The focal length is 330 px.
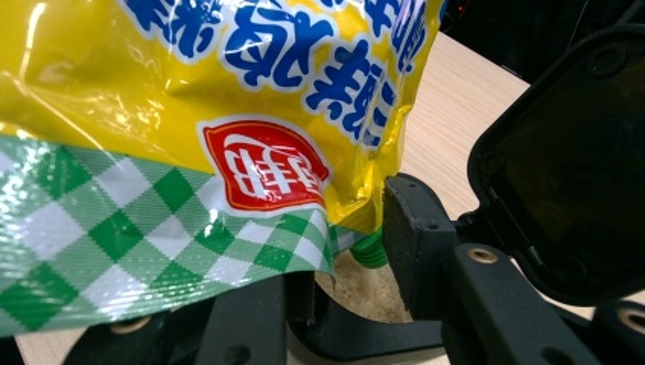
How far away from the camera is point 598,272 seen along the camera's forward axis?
8.3 cm

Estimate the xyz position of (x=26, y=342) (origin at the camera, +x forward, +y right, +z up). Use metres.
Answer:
(0.143, -0.128, -0.070)

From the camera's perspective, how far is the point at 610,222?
0.327 feet

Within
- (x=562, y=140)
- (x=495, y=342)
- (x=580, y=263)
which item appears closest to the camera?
(x=495, y=342)

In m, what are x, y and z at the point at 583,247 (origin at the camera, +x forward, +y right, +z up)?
(0.106, 0.084, -0.021)

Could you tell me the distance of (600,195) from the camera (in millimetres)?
103

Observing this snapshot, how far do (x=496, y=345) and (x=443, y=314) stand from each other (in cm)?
2.5

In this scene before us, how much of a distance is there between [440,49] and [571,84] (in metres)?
0.41

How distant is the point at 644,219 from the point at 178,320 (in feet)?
0.40

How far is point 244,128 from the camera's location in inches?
2.95

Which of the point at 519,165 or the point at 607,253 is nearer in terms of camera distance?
the point at 607,253

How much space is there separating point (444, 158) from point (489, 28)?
1.66 m

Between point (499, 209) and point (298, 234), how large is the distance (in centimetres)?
9.0

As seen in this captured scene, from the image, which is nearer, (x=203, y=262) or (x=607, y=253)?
(x=203, y=262)

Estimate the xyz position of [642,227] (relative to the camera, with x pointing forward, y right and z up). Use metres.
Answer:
(0.093, 0.091, -0.013)

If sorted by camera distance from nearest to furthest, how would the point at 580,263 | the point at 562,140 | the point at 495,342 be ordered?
1. the point at 495,342
2. the point at 580,263
3. the point at 562,140

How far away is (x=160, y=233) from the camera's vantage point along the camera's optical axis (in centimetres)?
6.1

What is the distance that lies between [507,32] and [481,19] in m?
0.19

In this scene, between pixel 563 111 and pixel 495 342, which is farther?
pixel 563 111

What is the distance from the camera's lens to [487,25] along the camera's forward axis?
5.314 ft

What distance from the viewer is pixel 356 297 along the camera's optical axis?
0.19m

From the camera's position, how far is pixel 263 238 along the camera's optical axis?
6.9 cm

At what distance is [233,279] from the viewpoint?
2.43 inches
